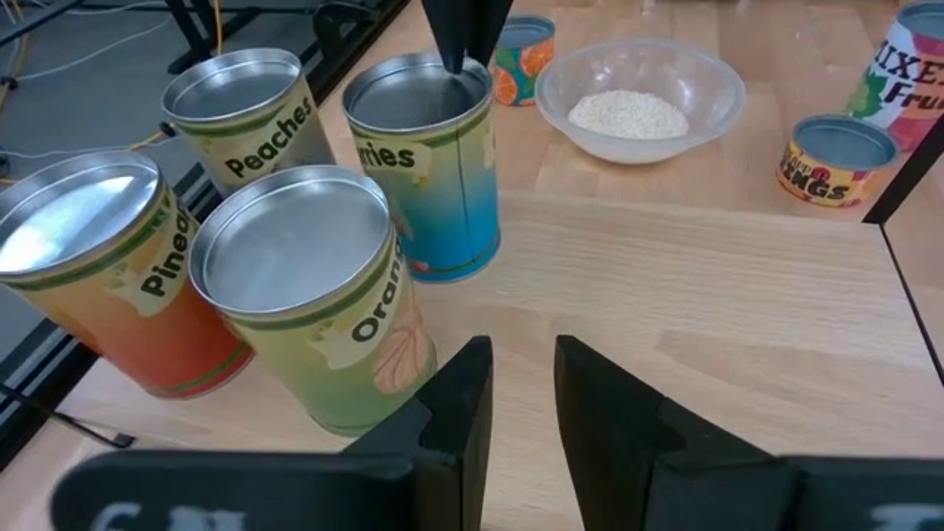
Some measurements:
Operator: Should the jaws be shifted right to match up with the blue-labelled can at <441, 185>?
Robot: no
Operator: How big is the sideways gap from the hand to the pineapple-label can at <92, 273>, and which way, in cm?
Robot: Roughly 14.7 centimetres left.
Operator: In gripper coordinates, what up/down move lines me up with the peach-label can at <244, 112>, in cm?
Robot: It's 4.9 centimetres up in the gripper's frame.
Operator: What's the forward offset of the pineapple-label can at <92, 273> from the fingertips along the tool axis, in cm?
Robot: Estimated 6.1 centimetres.
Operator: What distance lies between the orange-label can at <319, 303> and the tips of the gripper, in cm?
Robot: About 6.5 centimetres.
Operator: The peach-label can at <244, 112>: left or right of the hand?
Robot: My answer: left.
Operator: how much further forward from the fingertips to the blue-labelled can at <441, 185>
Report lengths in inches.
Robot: Looks like 4.5 inches.
